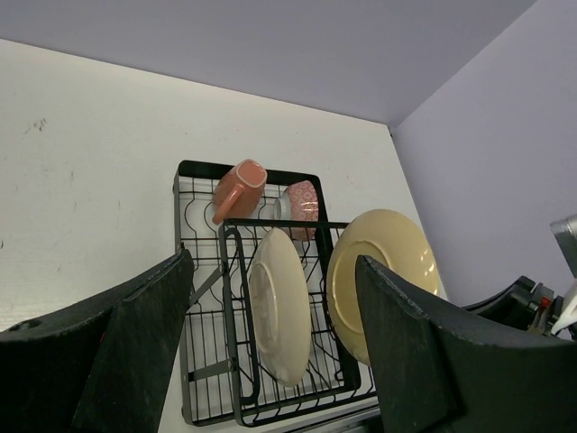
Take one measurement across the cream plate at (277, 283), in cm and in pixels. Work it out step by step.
True size ~ 14.2 cm
Edge pixels: (270, 230), (290, 386)
Apparent size = sqrt((290 - 270)**2 + (386 - 230)**2) = 157 px
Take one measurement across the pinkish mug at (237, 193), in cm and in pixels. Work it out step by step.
True size ~ 7.4 cm
Edge pixels: (218, 184), (257, 203)
Apparent size = sqrt((257 - 218)**2 + (203 - 184)**2) = 43 px
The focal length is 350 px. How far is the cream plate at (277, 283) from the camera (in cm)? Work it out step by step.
Distance from the camera = focal length * true size / apparent size = 350 * 14.2 / 157 = 31.7 cm
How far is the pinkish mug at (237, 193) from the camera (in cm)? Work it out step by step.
Distance from the camera = focal length * true size / apparent size = 350 * 7.4 / 43 = 60.2 cm
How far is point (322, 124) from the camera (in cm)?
92.2
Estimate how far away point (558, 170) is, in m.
0.710
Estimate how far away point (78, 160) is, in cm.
59.1
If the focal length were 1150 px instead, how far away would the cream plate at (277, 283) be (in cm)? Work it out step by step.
Distance from the camera = focal length * true size / apparent size = 1150 * 14.2 / 157 = 104.0 cm
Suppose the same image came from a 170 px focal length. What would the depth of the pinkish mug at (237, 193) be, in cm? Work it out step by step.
Distance from the camera = focal length * true size / apparent size = 170 * 7.4 / 43 = 29.3 cm
